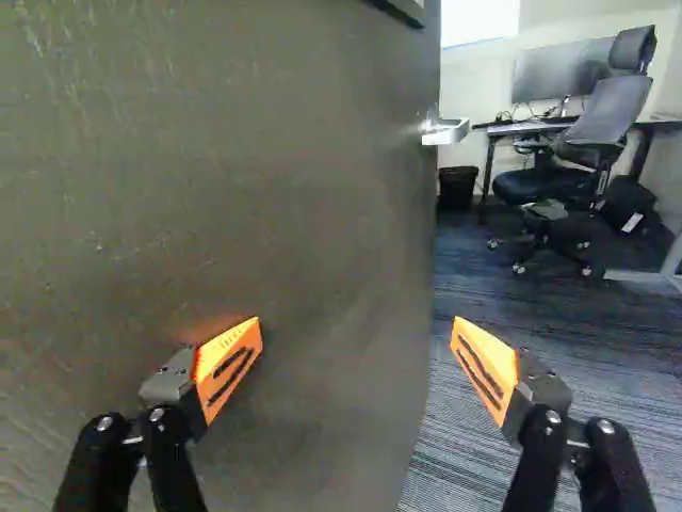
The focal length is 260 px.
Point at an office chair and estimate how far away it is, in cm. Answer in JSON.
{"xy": [613, 112], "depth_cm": 130.6}
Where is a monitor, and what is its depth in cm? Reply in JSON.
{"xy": [555, 75], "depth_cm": 196.0}
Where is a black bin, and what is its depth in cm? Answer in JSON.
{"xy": [459, 187], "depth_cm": 256.1}
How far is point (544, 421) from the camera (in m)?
0.101
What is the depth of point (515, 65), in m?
2.054
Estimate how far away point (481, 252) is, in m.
1.934
